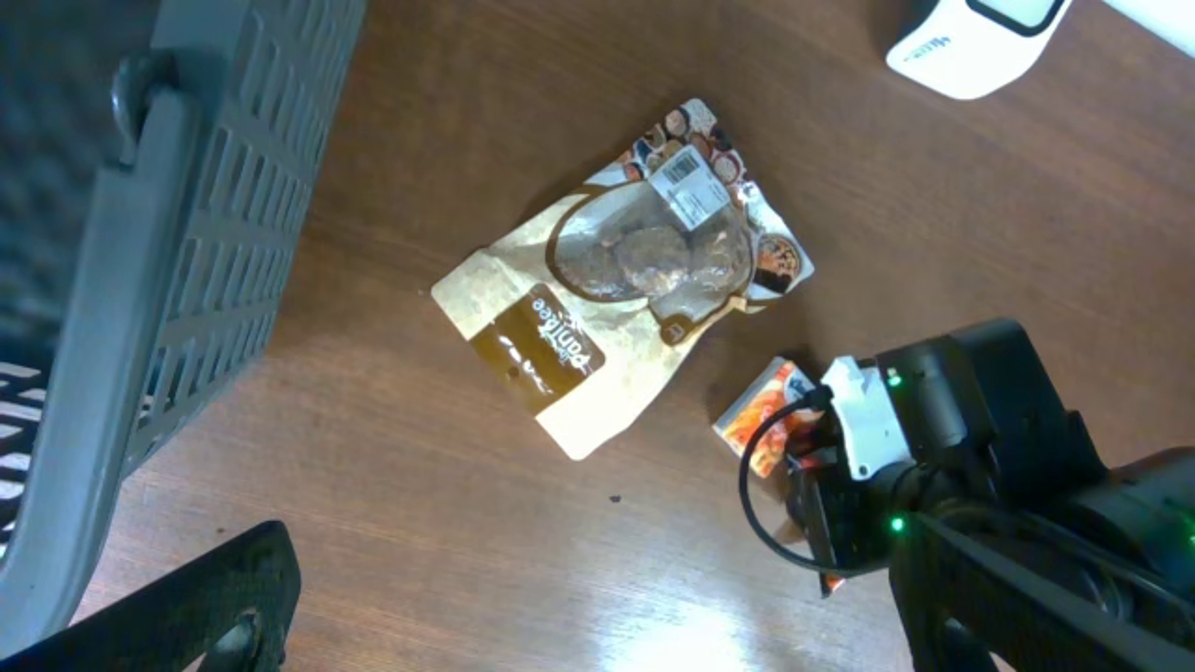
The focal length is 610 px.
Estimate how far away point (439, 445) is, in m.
0.42
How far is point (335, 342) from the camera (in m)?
0.40
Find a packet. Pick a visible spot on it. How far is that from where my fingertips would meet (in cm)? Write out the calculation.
Where the fingertips would meet: at (594, 552), depth ≈ 9.5 cm
Packet: at (583, 305), depth ≈ 40.8 cm
Forward = object depth - fingertip depth = 40.8 - 9.5 = 31.3 cm
Right of the fingertips ≈ -1.1 cm
Down from the fingertips ≈ -5.6 cm
Distance = sqrt(forward^2 + right^2 + down^2) = sqrt(31.3^2 + (-1.1)^2 + (-5.6)^2) = 31.8 cm
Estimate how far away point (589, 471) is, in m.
0.45
